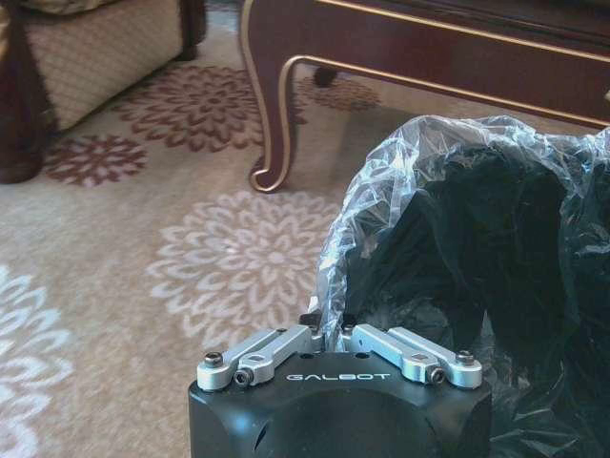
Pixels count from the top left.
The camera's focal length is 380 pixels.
1. Camera-to-point at (186, 187) range?
Options: 44 centimeters | 87 centimeters
87 centimeters
2. Of the point at (217, 249) and the point at (139, 129), which one is farther from the camera?
Options: the point at (139, 129) | the point at (217, 249)
the point at (139, 129)
3. How far does the point at (563, 96) lie from the point of view of this shot?
Options: 60 centimeters | 37 centimeters
60 centimeters
4. distance from camera to the point at (392, 107)?
Options: 129 centimeters | 33 centimeters | 52 centimeters | 82 centimeters
129 centimeters
5. Which is farther out, the point at (139, 167) or the point at (111, 310)?
Options: the point at (111, 310) | the point at (139, 167)
the point at (139, 167)
6. Tell me how far it is between the point at (392, 107) and the point at (563, 96).
Options: 36 centimeters | 147 centimeters | 73 centimeters | 18 centimeters
73 centimeters
